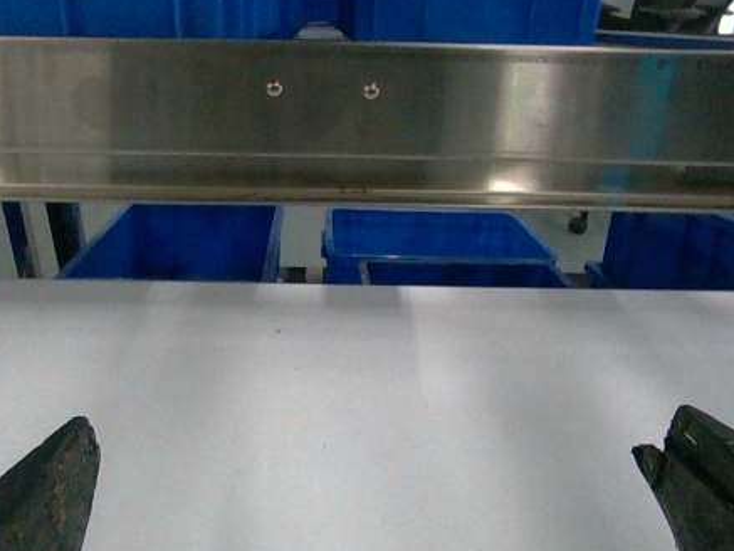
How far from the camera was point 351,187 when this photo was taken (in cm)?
43.9

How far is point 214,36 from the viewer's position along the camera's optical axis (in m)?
0.403

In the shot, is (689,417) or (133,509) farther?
(133,509)

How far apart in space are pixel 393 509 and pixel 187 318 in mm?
212

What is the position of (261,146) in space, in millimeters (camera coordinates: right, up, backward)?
(-65, 78, -416)

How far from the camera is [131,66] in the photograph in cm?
38.6

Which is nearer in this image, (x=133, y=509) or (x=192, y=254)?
(x=133, y=509)

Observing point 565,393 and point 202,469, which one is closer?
point 202,469

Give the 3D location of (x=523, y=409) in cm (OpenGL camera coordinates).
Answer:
(9.3, -8.0, -41.2)

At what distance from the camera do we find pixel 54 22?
0.391 metres

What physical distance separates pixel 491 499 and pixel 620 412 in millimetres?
115

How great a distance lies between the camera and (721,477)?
0.300 feet

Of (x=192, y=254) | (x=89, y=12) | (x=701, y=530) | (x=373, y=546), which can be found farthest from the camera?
(x=192, y=254)

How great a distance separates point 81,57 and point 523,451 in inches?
13.12

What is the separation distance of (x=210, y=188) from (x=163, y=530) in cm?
21.2

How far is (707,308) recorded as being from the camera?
1.733 feet

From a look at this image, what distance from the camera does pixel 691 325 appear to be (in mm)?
505

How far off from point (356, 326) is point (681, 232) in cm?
58.7

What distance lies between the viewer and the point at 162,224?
139.4cm

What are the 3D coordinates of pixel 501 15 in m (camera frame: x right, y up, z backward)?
(0.169, 0.329, -0.885)

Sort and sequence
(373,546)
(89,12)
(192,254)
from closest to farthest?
1. (373,546)
2. (89,12)
3. (192,254)

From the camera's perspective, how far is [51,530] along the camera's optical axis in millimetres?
80

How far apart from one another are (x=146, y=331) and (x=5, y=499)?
1.294ft
